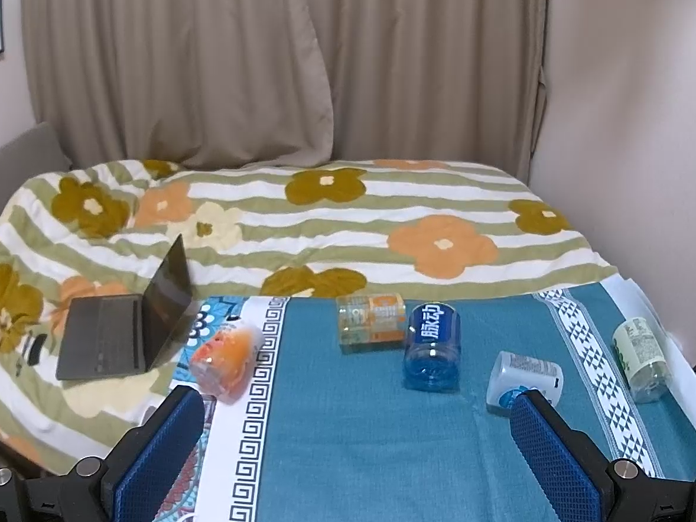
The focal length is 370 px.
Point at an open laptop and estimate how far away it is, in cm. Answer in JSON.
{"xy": [126, 332], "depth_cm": 70.2}
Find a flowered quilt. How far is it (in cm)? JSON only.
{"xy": [362, 232], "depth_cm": 98.9}
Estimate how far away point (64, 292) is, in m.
0.741
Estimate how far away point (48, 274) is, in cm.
73.4
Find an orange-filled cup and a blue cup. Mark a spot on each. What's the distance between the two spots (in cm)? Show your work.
Orange-filled cup: pixel (227, 360), depth ≈ 37.0 cm
Blue cup: pixel (433, 353), depth ≈ 37.1 cm
Gap across the image ≈ 21.9 cm
Depth gap = 37.1 − 37.0 = 0.1 cm
Total distance = √(gap across the image² + depth gap²) = √(21.9² + 0.1²) = 21.9 cm
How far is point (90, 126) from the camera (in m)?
1.139
